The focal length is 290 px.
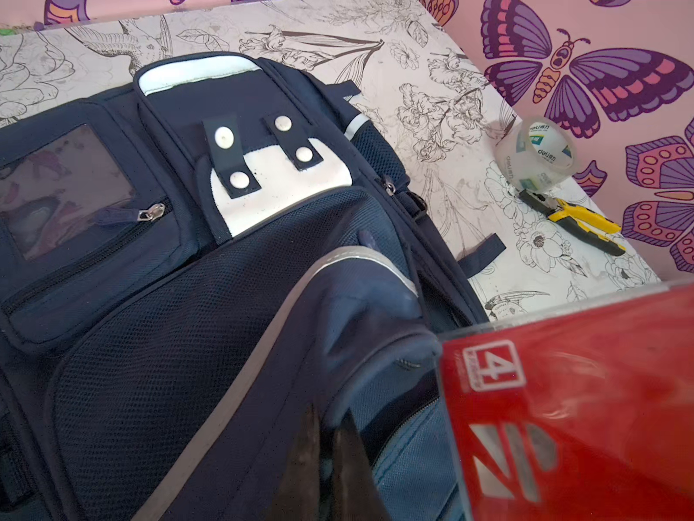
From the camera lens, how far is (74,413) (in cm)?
14.0

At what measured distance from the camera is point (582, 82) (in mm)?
505

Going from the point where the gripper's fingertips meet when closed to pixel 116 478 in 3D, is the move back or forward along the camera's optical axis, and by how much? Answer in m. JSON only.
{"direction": "forward", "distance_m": 0.039}

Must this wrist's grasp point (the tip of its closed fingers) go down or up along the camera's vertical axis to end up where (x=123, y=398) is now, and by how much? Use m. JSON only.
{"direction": "down", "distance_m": 0.019}

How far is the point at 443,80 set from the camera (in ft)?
1.66

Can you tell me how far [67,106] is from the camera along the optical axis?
0.21 meters

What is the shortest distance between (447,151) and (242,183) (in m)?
0.34

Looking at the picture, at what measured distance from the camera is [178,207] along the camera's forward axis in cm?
19.4

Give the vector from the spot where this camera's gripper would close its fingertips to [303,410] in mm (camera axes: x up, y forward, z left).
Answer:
(5, -3, 6)

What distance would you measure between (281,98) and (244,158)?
83 mm

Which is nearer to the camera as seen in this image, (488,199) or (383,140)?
(383,140)

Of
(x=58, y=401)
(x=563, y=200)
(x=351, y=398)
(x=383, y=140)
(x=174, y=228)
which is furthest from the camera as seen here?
(x=563, y=200)

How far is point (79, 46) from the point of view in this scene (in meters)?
0.31

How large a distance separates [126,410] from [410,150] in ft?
1.33

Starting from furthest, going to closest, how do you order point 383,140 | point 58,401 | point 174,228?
point 383,140, point 174,228, point 58,401

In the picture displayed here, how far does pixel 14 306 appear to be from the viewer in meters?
0.16

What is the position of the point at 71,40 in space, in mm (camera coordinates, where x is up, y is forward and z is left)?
(237, 306, 316)

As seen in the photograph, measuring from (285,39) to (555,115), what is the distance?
488 millimetres

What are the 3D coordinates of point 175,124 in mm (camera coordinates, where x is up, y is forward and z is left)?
(101, 220, 136)

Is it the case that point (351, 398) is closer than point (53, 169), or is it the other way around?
point (351, 398)

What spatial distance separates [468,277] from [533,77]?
0.42 meters

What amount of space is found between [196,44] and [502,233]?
471 mm

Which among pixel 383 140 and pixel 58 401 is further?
pixel 383 140

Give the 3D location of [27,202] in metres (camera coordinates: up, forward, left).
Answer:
(0.038, 0.186, 0.222)

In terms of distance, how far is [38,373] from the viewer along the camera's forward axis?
0.16 m

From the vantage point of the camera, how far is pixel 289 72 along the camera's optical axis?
11.64 inches

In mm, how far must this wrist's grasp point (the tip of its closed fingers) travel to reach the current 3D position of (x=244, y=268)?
115
